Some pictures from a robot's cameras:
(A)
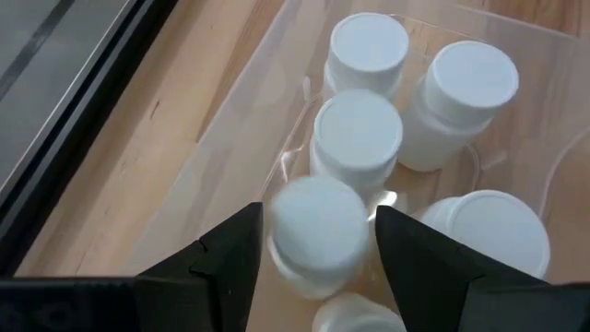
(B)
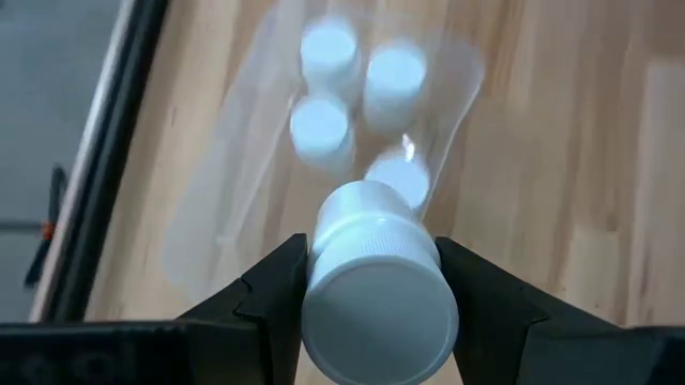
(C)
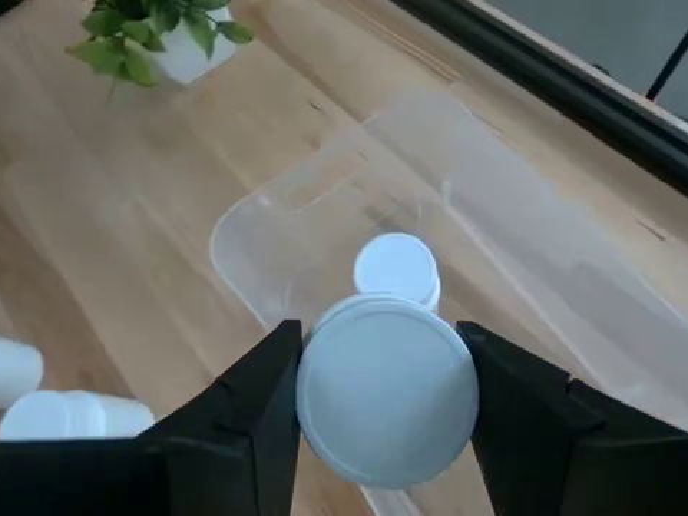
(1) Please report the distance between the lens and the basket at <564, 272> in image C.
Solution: Approximately 0.262 m
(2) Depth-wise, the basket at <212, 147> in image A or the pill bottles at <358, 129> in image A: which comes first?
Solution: The pill bottles
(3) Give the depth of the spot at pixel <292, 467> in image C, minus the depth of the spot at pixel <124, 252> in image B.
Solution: -0.199 m
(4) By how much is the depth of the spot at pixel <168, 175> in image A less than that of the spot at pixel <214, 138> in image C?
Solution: 0.137 m
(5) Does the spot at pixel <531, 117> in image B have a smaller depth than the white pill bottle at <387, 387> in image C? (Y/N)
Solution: N
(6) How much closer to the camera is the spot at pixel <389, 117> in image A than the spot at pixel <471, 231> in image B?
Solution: 0.150 m
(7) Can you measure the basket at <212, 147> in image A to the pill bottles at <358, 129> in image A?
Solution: Approximately 0.121 m
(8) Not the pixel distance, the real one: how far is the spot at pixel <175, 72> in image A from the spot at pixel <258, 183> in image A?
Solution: Approximately 0.117 m
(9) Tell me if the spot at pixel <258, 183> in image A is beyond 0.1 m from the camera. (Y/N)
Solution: Y
